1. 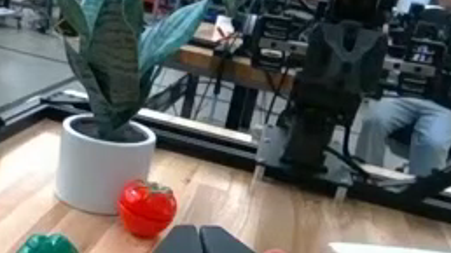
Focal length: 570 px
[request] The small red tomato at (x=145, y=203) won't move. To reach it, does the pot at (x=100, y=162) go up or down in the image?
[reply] Down
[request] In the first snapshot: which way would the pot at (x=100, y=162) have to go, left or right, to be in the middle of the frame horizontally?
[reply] Right
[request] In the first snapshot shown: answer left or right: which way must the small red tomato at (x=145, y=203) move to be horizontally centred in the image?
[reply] Right
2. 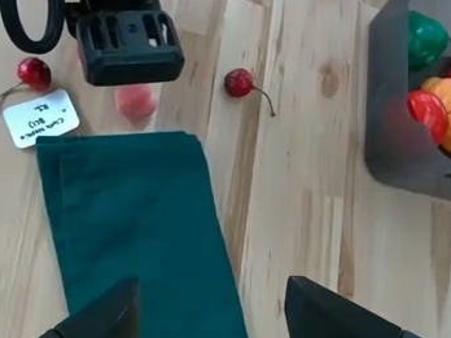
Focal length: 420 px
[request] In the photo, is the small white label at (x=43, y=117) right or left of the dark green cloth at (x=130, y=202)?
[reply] Left
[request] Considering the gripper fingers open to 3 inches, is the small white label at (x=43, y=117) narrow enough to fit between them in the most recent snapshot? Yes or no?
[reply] Yes
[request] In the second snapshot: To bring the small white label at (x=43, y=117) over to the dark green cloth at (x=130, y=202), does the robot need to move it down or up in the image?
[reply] Down
